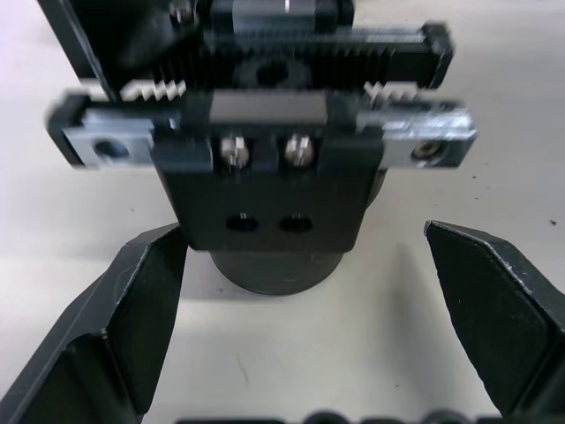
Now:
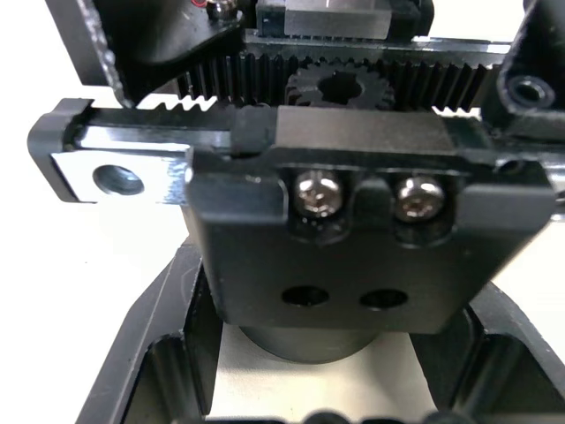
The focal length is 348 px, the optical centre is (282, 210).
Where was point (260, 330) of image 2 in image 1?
[220, 258]
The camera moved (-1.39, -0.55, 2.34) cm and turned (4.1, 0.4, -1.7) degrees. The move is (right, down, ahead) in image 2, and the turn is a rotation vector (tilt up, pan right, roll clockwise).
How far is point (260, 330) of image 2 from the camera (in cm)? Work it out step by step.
Match in image 1: (220, 258)
Lens distortion: small
With the camera's turn undone = (220, 258) rotated by (-4.1, -0.4, 1.7) degrees = (215, 282)
Disparity in y = 282 - 330 = -48 px
Pixels from centre = 282 - 210 = 72 px
Depth = (focal length · move down - pixels from centre · move ahead) / disparity = (348 · (-0.55) - 72 · 2.34) / (-48) = (-191.4 - 168.48) / (-48) = -359.88 / (-48) = 7.5 cm
